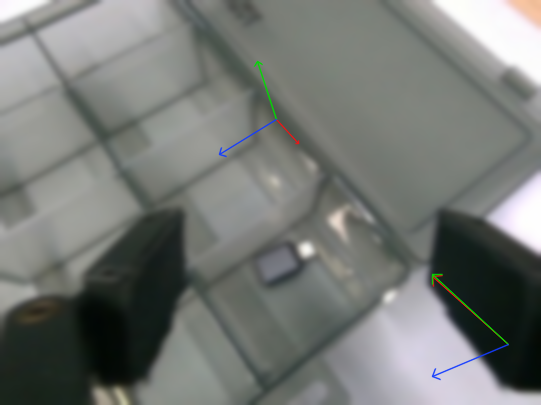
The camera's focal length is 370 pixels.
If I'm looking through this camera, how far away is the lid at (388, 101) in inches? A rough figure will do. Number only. 8
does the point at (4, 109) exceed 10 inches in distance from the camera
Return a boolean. false
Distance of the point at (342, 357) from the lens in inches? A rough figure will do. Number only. 6
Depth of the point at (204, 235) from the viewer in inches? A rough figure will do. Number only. 7
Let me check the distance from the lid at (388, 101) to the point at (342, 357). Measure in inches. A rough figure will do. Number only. 5
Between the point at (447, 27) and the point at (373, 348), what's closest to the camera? point at (373, 348)
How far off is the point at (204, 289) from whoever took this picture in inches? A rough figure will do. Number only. 6
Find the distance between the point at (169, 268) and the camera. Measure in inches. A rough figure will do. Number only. 3
